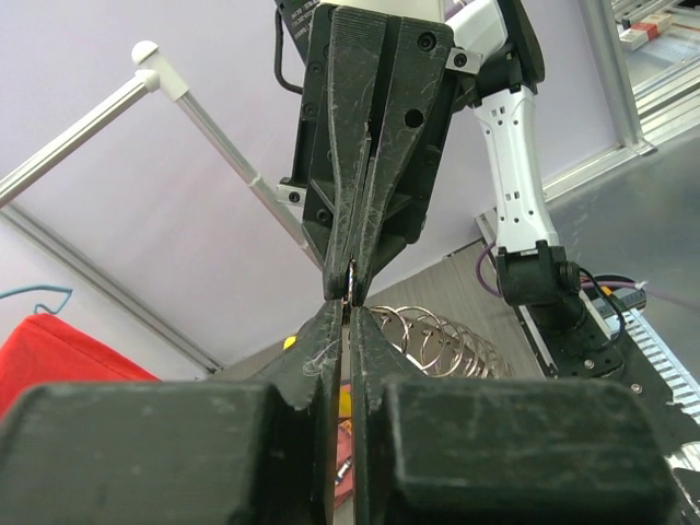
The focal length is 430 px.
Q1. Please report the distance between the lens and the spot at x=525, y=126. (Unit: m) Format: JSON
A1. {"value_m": 0.493}

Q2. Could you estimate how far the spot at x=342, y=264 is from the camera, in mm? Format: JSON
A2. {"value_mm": 149}

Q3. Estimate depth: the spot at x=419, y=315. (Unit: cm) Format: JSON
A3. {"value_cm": 75.0}

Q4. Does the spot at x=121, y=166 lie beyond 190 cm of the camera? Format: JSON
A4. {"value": false}

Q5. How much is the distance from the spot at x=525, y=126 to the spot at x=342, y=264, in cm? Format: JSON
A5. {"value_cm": 43.1}

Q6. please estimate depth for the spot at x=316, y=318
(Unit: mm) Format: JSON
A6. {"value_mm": 127}

